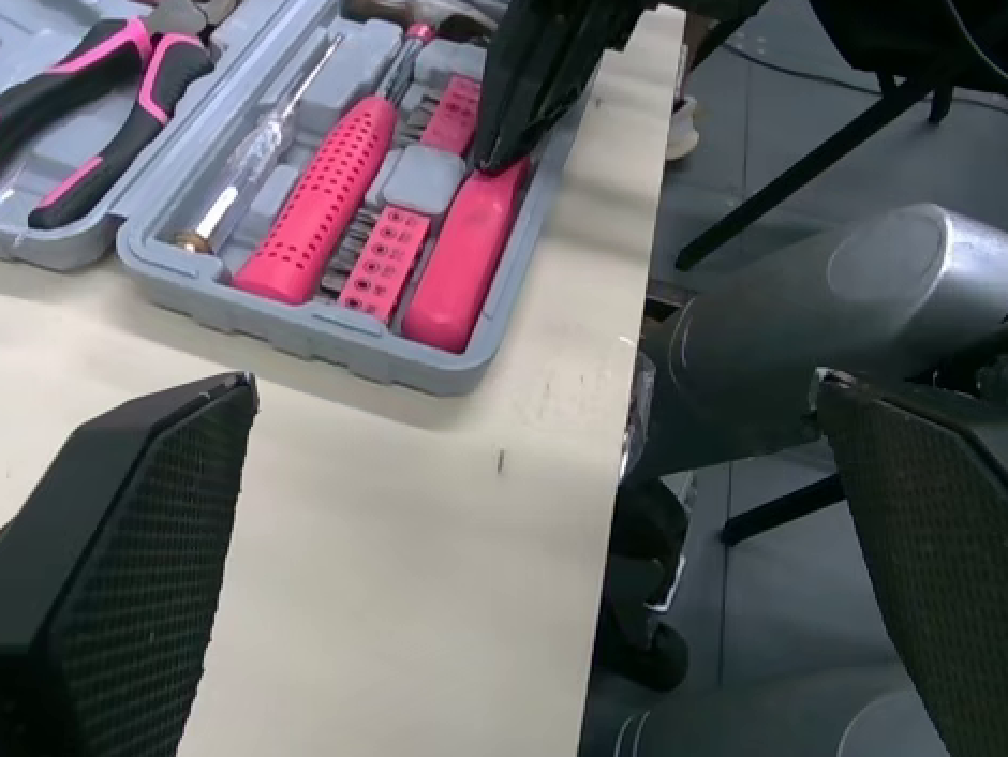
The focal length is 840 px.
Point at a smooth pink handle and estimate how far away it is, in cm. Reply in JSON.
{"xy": [464, 247], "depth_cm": 26.1}
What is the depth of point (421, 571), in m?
0.21
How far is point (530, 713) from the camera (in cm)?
19.5
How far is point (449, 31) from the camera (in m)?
0.34
